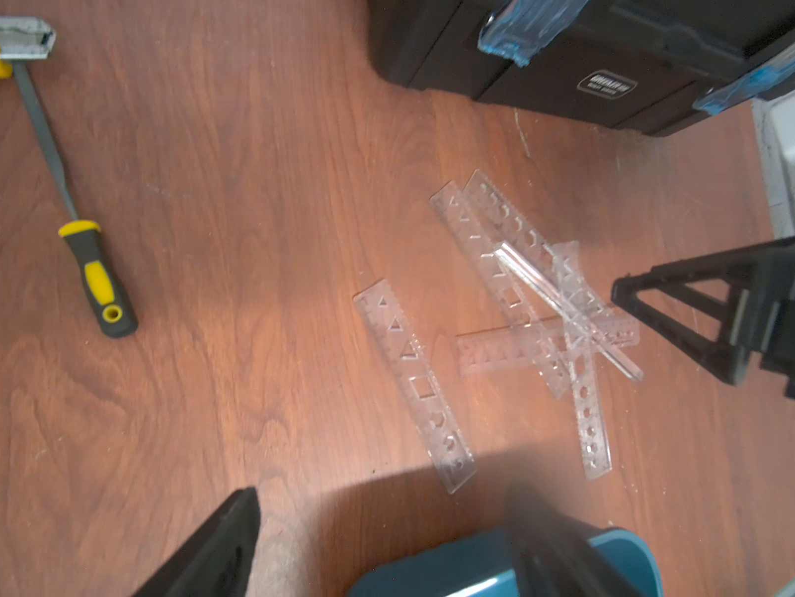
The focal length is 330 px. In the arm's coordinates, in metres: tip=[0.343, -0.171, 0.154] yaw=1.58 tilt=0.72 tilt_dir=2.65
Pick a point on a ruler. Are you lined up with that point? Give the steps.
Ruler: at (377, 305)
Spot straight below the gripper: (306, 414)
Offset right in the picture: about 0.051 m
Offset up in the picture: about 0.071 m
Picture right, in the arm's axes = (cos(yaw), sin(yaw)) = (cos(1.58), sin(1.58)) = (-0.009, 1.000)
Picture up, in the arm's axes = (-sin(yaw), cos(yaw)) = (-1.000, -0.009)
Move = offset right * picture right + offset up * picture up = 0.051 * (-0.009, 1.000) + 0.071 * (-1.000, -0.009) = (-0.071, 0.050) m
New position = tip + move = (0.343, -0.171) + (-0.071, 0.050) = (0.272, -0.121) m
Distance to move = sqrt((-0.071)^2 + 0.050^2) = 0.087 m
Lined up (within 0.02 m)? 0.087 >= 0.02, so no
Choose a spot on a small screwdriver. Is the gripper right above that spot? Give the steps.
Small screwdriver: at (106, 293)
Spot straight below the gripper: (306, 414)
Offset right in the picture: about -0.109 m
Offset up in the picture: about 0.068 m
Picture right, in the arm's axes = (cos(yaw), sin(yaw)) = (cos(1.58), sin(1.58)) = (-0.009, 1.000)
Picture up, in the arm's axes = (-sin(yaw), cos(yaw)) = (-1.000, -0.009)
Move = offset right * picture right + offset up * picture up = -0.109 * (-0.009, 1.000) + 0.068 * (-1.000, -0.009) = (-0.067, -0.110) m
New position = tip + move = (0.343, -0.171) + (-0.067, -0.110) = (0.276, -0.281) m
Distance to move = sqrt((-0.067)^2 + (-0.110)^2) = 0.129 m
Lined up (within 0.02 m)? 0.129 >= 0.02, so no
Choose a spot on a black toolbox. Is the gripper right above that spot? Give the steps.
Black toolbox: at (626, 71)
Spot straight below the gripper: (306, 414)
Offset right in the picture: about 0.242 m
Offset up in the picture: about 0.255 m
Picture right, in the arm's axes = (cos(yaw), sin(yaw)) = (cos(1.58), sin(1.58)) = (-0.009, 1.000)
Picture up, in the arm's axes = (-sin(yaw), cos(yaw)) = (-1.000, -0.009)
Move = offset right * picture right + offset up * picture up = 0.242 * (-0.009, 1.000) + 0.255 * (-1.000, -0.009) = (-0.257, 0.240) m
New position = tip + move = (0.343, -0.171) + (-0.257, 0.240) = (0.086, 0.069) m
Distance to move = sqrt((-0.257)^2 + 0.240^2) = 0.352 m
Lined up (within 0.02 m)? 0.352 >= 0.02, so no
